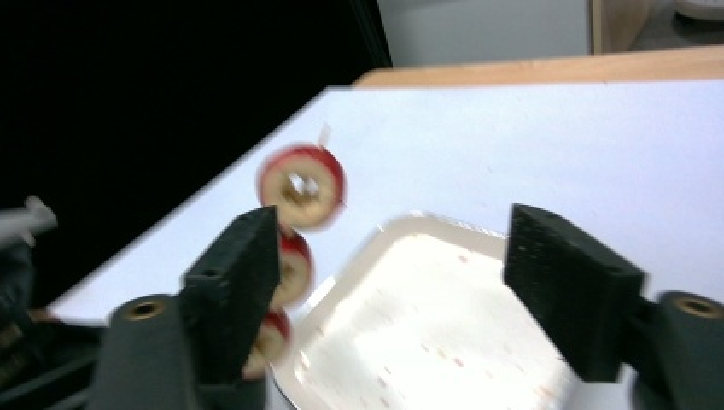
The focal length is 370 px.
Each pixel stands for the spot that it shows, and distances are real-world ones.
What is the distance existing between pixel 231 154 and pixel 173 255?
38.39 inches

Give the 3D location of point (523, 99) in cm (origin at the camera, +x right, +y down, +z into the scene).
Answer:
(16.0, -10.3, 36.4)

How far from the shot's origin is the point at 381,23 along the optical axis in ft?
5.585

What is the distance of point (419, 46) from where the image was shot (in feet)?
5.616

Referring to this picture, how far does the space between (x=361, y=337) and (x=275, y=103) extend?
4.264 ft

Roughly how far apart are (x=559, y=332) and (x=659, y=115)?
28.2 cm

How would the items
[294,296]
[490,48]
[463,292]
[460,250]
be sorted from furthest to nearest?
[490,48]
[460,250]
[463,292]
[294,296]

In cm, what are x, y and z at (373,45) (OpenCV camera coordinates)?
(5.0, -67.5, 156.9)

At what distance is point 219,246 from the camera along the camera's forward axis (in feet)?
0.256

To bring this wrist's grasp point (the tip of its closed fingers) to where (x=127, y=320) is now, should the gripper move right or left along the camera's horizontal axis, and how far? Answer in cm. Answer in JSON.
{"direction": "left", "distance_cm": 5.0}

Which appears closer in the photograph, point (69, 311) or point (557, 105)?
point (557, 105)

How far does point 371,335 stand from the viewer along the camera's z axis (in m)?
0.230

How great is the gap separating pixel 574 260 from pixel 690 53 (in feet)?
1.334

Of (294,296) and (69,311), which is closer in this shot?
(294,296)

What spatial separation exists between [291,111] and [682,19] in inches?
67.64

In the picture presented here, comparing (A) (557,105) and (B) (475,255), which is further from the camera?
(A) (557,105)

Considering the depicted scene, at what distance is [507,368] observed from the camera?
185mm

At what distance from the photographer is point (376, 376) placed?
0.209m

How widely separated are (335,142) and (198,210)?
194 mm

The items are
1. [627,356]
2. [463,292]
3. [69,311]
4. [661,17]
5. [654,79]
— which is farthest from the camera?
[661,17]

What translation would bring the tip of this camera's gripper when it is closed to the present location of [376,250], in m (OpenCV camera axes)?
(0.002, 0.027, 0.164)

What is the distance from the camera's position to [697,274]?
0.185 meters

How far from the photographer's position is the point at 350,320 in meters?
0.246

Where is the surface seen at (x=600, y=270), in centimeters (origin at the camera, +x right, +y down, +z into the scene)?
(4.5, 1.2, 6.9)

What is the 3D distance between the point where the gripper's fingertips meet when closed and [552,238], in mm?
45

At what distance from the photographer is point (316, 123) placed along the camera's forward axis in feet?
1.758

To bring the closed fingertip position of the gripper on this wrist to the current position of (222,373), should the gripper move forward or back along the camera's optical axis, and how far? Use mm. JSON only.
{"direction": "back", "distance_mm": 42}
